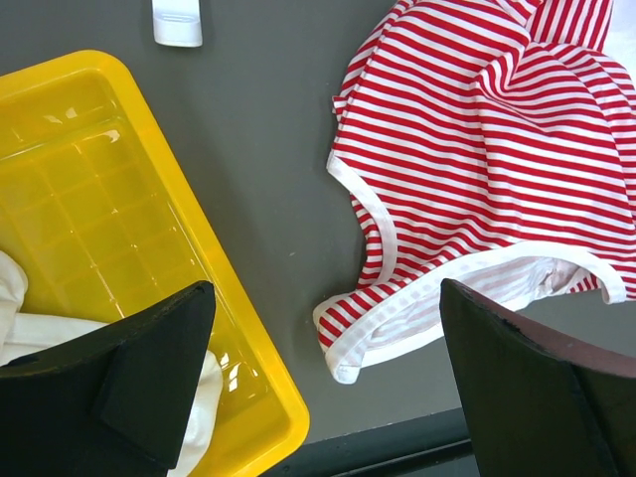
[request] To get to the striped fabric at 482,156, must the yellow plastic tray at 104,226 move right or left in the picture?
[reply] right
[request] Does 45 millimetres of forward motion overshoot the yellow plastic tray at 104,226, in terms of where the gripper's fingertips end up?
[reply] no
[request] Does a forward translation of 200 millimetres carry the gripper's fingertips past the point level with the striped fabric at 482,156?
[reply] yes
